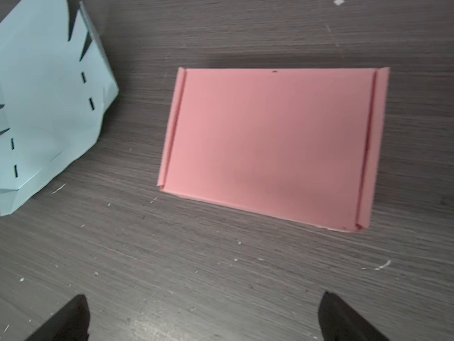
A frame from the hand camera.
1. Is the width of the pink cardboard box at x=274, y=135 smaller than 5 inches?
Yep
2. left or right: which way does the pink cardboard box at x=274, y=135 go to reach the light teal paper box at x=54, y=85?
Left
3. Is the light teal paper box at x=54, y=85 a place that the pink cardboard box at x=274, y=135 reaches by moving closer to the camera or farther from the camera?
Farther
